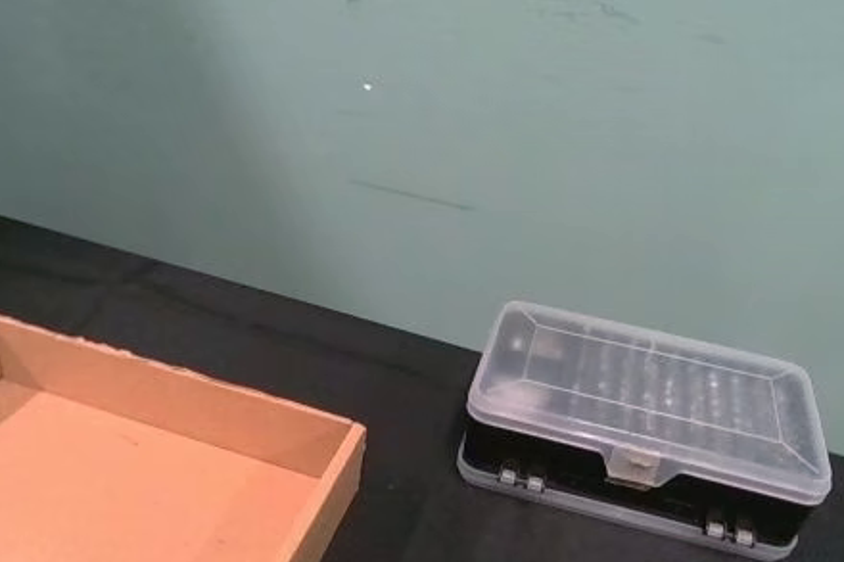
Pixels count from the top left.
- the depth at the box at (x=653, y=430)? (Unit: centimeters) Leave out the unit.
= 32.8
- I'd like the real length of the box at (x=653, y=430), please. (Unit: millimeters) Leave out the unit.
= 153
